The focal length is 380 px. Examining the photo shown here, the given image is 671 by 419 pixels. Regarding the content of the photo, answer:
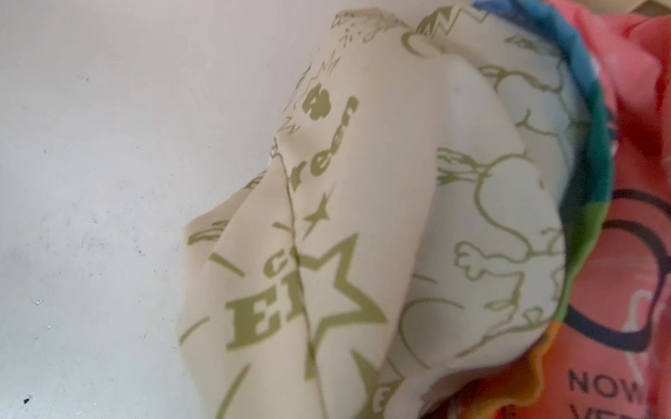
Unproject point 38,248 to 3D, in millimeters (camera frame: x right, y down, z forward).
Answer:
(-202, 26, 231)

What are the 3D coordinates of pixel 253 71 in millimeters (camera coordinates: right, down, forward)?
(-68, -106, 300)

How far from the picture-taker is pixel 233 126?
0.287 m

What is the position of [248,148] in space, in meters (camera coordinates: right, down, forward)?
(-0.068, -0.044, 0.287)

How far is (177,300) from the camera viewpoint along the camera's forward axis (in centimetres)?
25.3

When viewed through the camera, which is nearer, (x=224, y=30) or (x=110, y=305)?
(x=110, y=305)

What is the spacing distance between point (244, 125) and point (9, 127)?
6.73 inches

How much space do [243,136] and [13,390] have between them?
21.8cm

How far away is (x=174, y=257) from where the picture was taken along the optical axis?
0.257 metres

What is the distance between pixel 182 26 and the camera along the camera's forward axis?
0.289 meters

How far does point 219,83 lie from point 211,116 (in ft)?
0.092

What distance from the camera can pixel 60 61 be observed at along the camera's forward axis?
0.837ft

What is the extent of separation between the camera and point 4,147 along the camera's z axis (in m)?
0.234

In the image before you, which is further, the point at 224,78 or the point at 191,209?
the point at 224,78

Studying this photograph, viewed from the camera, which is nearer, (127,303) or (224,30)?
(127,303)

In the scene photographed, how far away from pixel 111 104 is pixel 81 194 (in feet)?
0.223

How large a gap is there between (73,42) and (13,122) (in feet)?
0.239

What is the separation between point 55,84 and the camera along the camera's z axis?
25.1cm

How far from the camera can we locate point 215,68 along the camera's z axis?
0.954 feet

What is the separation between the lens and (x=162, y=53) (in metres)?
0.280

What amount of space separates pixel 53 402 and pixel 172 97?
210 mm
